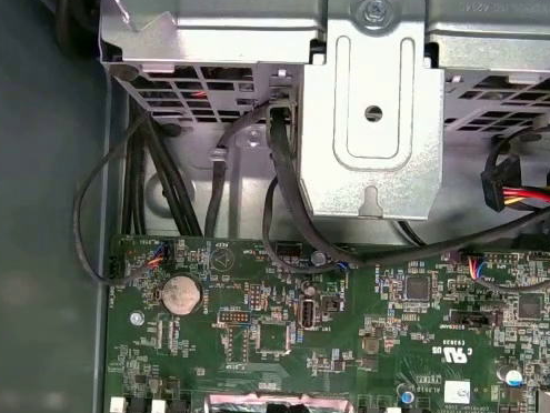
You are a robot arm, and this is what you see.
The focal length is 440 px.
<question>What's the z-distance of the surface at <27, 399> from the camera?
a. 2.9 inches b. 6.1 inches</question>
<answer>b</answer>
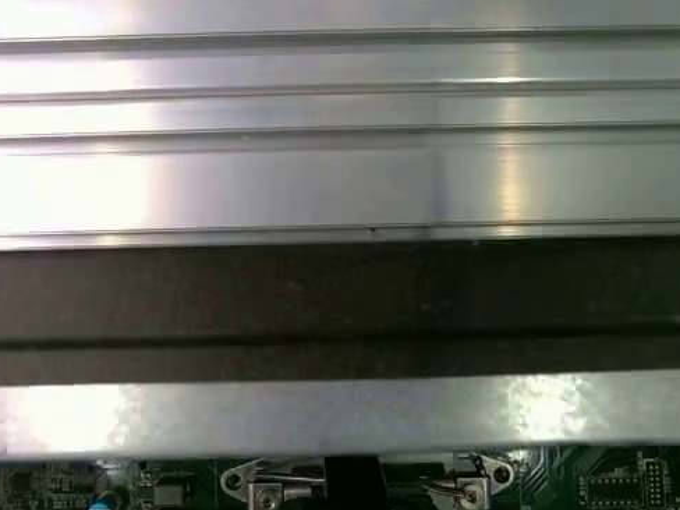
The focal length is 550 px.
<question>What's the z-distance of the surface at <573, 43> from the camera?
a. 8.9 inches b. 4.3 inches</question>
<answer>a</answer>
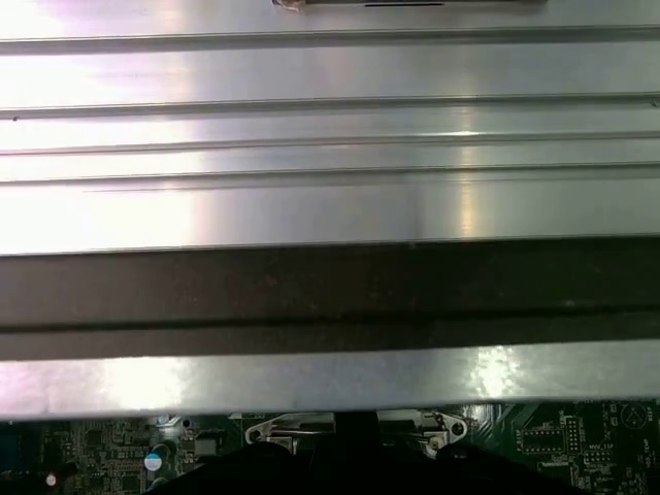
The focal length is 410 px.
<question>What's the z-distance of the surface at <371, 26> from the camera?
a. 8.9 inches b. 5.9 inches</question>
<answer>a</answer>
